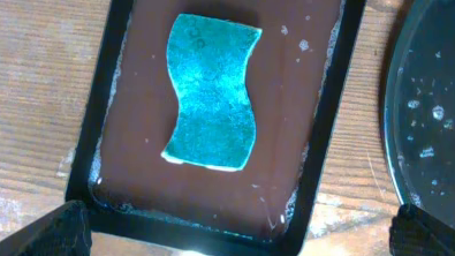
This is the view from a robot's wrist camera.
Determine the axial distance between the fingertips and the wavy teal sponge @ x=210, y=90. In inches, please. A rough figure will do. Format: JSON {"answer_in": 8}
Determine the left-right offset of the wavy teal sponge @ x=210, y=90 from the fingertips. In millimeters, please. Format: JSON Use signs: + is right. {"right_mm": -24}
